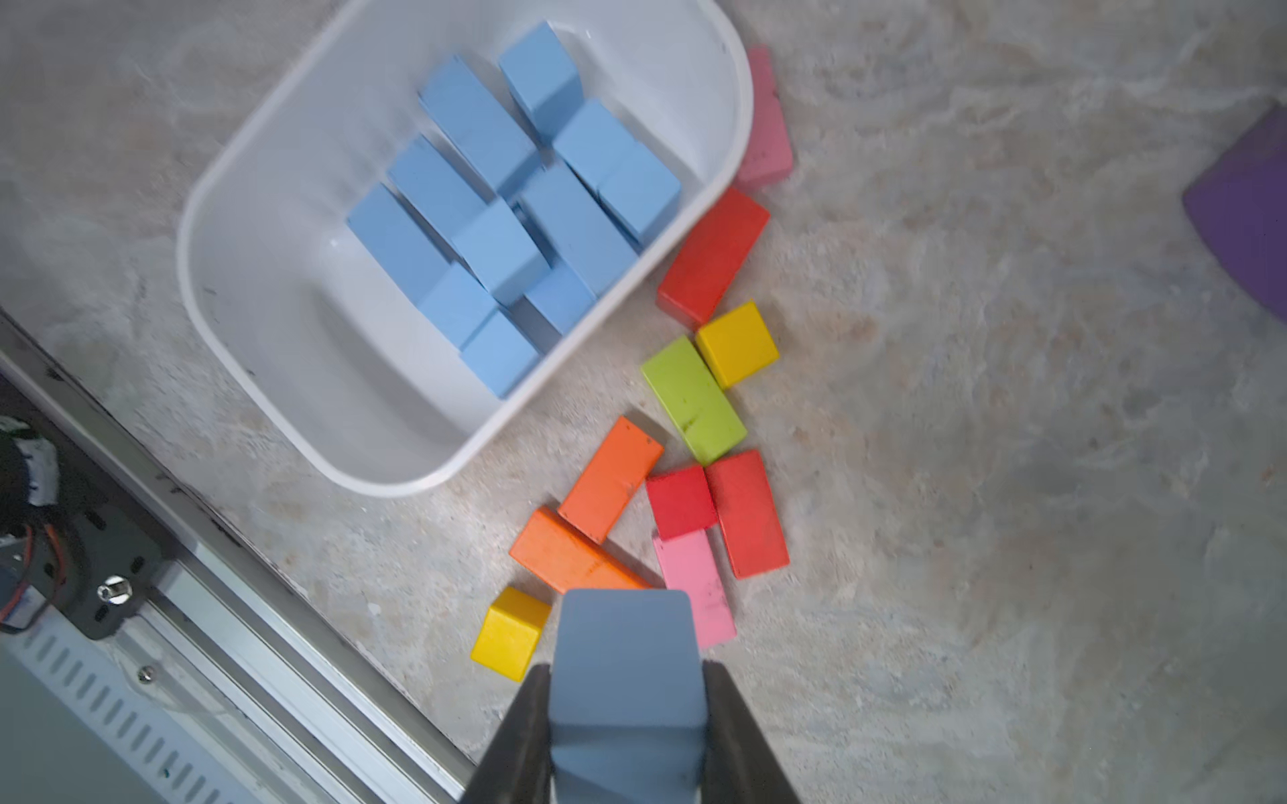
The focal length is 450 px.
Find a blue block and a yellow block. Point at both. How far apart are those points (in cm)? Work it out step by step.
Blue block: at (471, 118), depth: about 22.4 cm
Yellow block: at (516, 618), depth: about 23.4 cm
Offset across the image: about 23.6 cm
Depth offset = 23.4 - 22.4 = 1.0 cm
Total distance = sqrt(offset across the image^2 + depth offset^2) = sqrt(23.6^2 + 1.0^2) = 23.6 cm
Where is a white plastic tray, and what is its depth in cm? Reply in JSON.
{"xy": [346, 366], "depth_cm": 24.8}
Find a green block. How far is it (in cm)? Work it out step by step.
Location: (681, 380)
Edge pixels: (663, 350), (726, 452)
Size in the image = sqrt((726 - 663)^2 + (452 - 350)^2) = 120 px
True size: about 6.0 cm
Distance from the camera = focal length * true size / size in the image = 450 * 6.0 / 120 = 22.5 cm
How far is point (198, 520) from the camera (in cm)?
27.2
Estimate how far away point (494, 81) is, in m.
0.250
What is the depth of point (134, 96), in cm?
27.0
